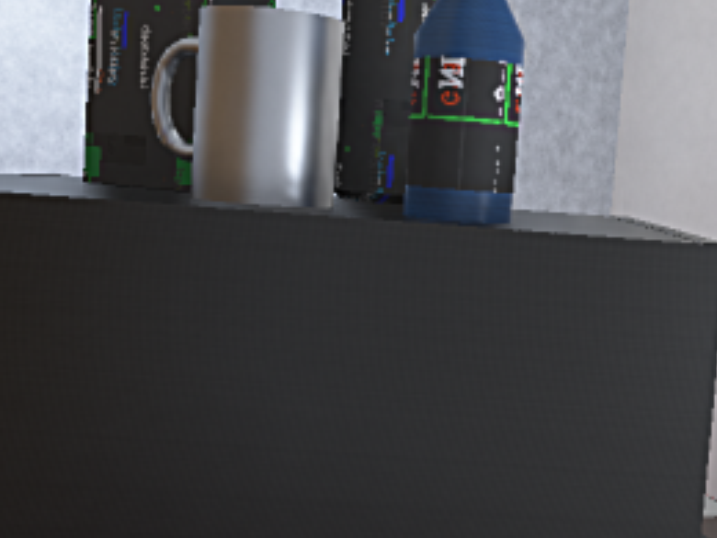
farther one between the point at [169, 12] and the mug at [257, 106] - The point at [169, 12].
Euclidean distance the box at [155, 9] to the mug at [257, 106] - 14.8 centimetres.
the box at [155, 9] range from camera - 68.2 centimetres.
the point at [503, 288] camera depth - 50.8 centimetres.
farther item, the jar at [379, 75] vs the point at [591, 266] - The jar at [379, 75].
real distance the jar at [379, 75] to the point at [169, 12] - 13.3 centimetres.
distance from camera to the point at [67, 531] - 53.5 centimetres.
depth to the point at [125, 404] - 52.8 centimetres.
